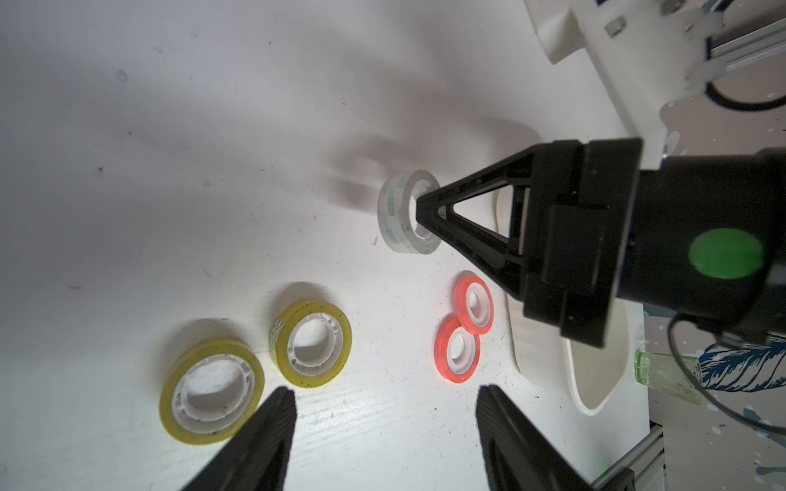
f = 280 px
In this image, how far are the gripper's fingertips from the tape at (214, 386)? Roughly 116 millimeters.
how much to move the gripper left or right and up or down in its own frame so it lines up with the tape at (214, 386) 97 millimeters to the left / 49 millimeters down.
